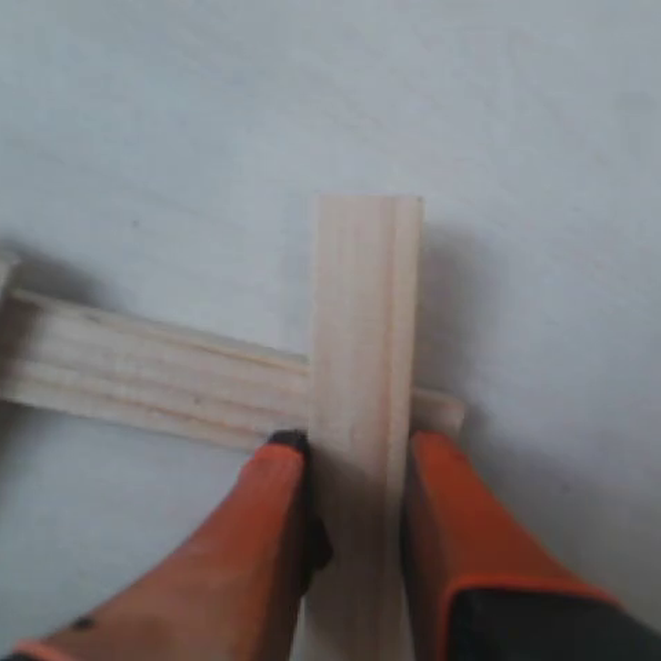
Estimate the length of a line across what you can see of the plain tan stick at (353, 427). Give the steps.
Physical span ≈ 1.6 cm
Edge pixels: (309, 426), (408, 430)
Span in the image = √((408 - 309)² + (430 - 426)²) = 99 px
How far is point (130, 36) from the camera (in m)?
0.119
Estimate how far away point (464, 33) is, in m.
0.130
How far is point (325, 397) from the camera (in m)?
0.105
